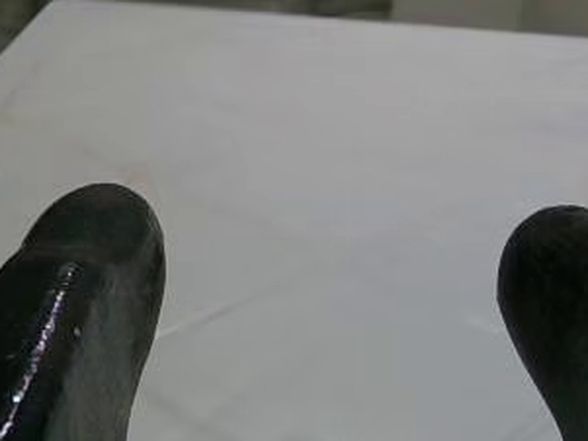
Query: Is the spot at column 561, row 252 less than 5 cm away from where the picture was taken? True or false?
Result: False
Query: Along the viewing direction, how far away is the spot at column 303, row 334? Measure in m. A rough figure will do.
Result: Roughly 0.30 m from the viewpoint.
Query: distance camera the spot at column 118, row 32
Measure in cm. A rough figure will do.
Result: About 81 cm.
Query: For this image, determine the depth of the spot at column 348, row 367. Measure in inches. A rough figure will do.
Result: It's roughly 11 in from the lens.
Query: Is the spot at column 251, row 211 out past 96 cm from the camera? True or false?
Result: False
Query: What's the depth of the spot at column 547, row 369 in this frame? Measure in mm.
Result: Its depth is about 94 mm.
